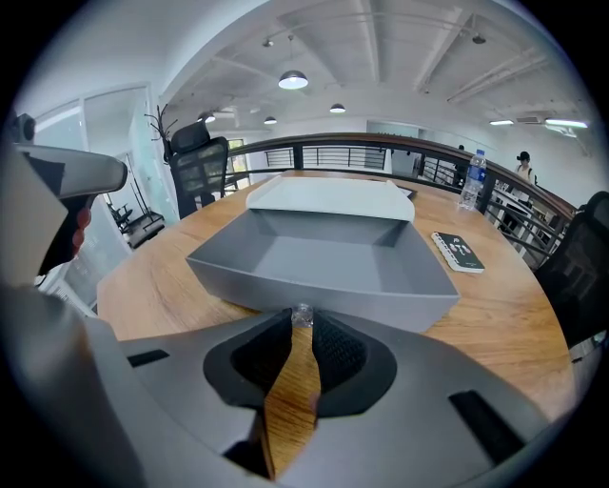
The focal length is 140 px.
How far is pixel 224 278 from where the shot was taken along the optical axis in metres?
0.123

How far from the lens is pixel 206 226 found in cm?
31.9

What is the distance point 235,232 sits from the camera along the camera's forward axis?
0.582 ft

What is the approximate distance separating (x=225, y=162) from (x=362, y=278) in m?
0.772

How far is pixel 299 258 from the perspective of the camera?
19.3 centimetres

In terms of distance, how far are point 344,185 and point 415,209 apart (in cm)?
26.5

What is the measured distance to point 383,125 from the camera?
446.4 cm

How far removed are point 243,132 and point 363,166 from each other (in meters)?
5.214

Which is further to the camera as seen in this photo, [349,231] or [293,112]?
[293,112]

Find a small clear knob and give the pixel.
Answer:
[302, 314]

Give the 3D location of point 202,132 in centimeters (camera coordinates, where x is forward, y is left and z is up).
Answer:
(53.8, 53.4, 55.5)

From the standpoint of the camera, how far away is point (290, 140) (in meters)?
0.862

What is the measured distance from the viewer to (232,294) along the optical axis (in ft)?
0.432

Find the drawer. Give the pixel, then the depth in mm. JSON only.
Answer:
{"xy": [323, 263], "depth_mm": 184}

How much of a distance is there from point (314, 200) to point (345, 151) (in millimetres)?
6398

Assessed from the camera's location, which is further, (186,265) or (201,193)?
(201,193)

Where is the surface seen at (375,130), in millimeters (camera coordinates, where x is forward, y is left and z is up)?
(4711, -2882, 4565)

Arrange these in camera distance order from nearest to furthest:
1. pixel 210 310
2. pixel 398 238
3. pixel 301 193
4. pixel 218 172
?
1. pixel 210 310
2. pixel 398 238
3. pixel 301 193
4. pixel 218 172

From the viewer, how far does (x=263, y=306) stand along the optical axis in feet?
0.418
